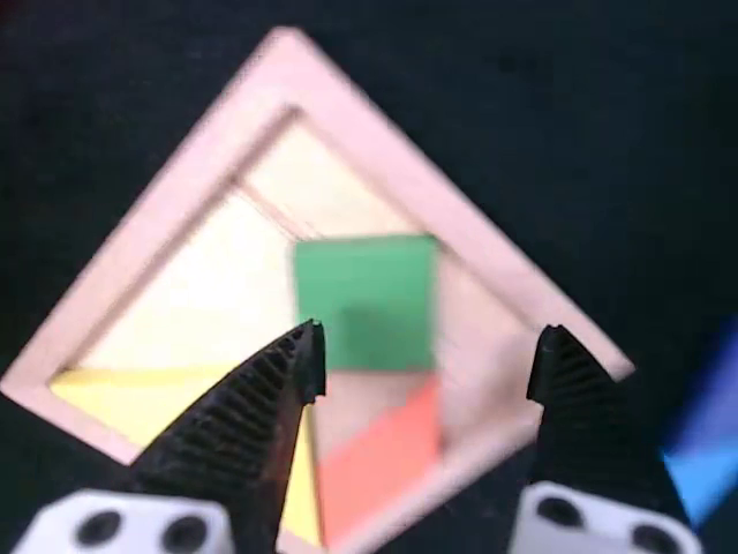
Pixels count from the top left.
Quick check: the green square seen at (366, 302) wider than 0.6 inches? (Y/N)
Y

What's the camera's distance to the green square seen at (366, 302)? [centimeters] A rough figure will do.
14 centimeters

